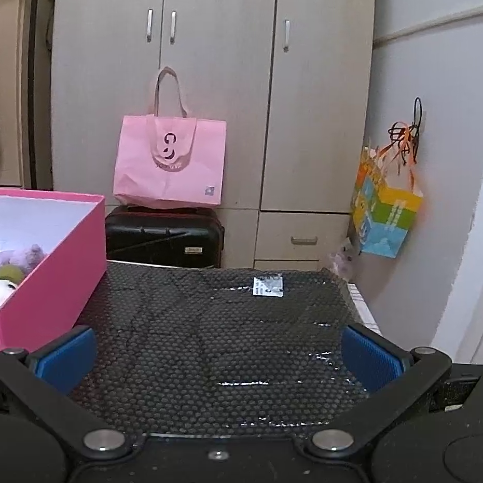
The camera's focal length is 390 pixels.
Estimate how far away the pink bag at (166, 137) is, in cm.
117.0
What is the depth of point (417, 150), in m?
0.904
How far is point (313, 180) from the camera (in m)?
1.287
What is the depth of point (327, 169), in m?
1.277
